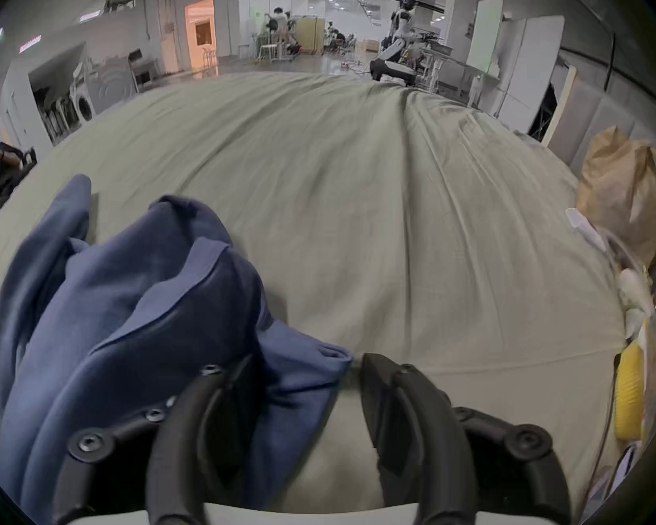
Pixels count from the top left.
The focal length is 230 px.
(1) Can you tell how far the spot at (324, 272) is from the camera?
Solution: 13.2 cm.
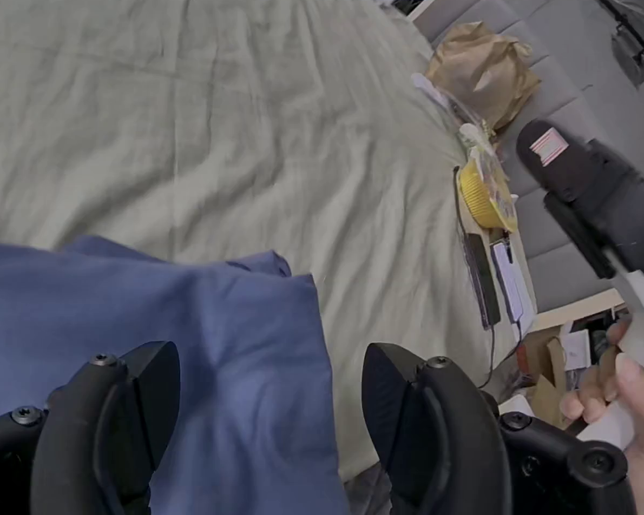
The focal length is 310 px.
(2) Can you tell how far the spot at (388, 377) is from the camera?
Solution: 10.1 cm.
